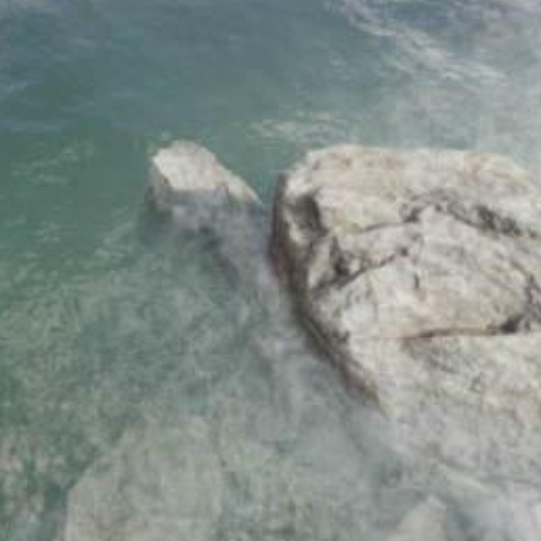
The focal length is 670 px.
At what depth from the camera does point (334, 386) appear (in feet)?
34.7

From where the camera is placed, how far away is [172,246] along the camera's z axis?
494 inches

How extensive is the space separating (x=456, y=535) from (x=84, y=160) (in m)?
9.27

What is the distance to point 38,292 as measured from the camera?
11.9 m

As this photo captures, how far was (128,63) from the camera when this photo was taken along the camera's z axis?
15.9 m

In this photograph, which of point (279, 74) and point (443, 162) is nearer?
point (443, 162)

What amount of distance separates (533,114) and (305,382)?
9.82 m

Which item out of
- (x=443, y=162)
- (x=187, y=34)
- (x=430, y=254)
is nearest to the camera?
(x=430, y=254)

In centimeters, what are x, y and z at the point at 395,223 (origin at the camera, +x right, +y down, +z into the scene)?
(164, -73, 1016)

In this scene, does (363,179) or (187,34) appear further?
(187,34)

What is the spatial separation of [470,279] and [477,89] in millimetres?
9016

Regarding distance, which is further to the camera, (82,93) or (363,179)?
(82,93)

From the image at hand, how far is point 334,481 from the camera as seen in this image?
10.9 meters

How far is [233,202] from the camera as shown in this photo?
12.4 metres

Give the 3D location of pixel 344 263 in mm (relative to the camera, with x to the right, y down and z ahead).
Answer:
(936, -161, 10024)

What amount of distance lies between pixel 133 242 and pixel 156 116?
3.69 meters

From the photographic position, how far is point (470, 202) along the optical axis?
1021 centimetres

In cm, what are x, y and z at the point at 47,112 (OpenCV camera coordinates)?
(-510, -363, 1439)

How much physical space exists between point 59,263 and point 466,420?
7.12 m

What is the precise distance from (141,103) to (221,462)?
8425 millimetres

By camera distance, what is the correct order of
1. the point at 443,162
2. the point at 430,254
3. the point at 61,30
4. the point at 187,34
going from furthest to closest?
the point at 187,34 → the point at 61,30 → the point at 443,162 → the point at 430,254

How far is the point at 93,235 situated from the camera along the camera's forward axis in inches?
503

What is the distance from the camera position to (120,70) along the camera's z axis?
614 inches
